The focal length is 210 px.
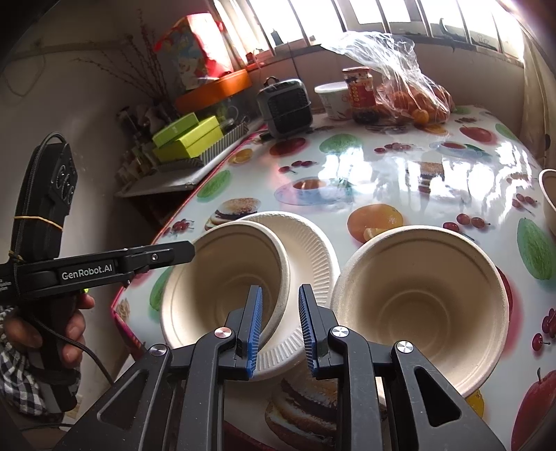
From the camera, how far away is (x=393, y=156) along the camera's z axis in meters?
0.293

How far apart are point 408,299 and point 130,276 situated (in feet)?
0.666

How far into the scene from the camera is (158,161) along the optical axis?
2.430 ft

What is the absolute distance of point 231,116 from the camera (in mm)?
667

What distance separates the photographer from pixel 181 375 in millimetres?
64

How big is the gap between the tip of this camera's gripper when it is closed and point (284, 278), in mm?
13

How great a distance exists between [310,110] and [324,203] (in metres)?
0.312

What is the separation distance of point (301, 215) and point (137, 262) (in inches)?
7.92

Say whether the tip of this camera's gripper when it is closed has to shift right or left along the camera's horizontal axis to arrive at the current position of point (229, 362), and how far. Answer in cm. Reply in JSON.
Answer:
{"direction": "left", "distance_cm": 1.9}

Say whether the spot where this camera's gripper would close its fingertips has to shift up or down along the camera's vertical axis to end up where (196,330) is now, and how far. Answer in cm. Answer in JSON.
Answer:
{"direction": "down", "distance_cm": 4.8}

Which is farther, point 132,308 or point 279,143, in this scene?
point 279,143

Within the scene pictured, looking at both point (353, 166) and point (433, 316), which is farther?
point (353, 166)

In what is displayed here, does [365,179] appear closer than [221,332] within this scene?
No

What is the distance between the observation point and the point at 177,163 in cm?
62.1

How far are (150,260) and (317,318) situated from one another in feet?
0.392

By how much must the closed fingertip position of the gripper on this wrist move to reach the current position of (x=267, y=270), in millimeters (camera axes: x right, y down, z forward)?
(-10, -7, 56)

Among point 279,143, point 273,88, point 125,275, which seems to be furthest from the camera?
point 279,143

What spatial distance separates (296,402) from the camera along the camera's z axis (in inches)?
5.05

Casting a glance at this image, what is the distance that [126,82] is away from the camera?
657 millimetres

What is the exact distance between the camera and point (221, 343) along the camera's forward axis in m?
0.074

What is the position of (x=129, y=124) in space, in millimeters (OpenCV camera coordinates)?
(-778, -590, 812)

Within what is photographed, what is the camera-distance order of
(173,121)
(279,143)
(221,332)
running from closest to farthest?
(221,332) < (279,143) < (173,121)

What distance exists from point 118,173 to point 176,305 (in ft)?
3.540

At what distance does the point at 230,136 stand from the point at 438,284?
0.651 m

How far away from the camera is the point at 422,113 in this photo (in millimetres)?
317

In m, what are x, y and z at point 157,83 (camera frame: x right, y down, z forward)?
(-0.555, -0.713, 0.686)

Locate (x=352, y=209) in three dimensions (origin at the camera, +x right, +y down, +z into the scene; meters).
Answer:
(0.092, -0.033, 0.248)
